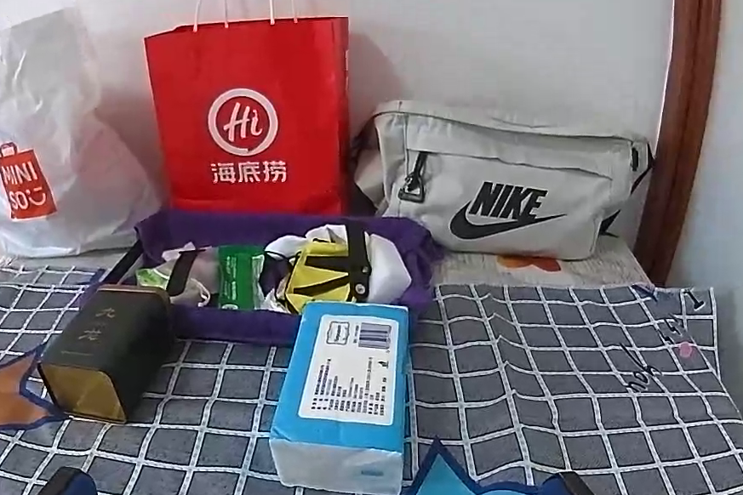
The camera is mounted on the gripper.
Scanned at equal distance, which of the blue tissue pack or the Miniso plastic bag at x=63, y=188 would fill more pixels of a time-of-flight sensor's image?
Answer:
the Miniso plastic bag
If held right in front of the wrist camera, which would block less of the view, the Miniso plastic bag at x=63, y=188 or the blue tissue pack?
Answer:
the blue tissue pack
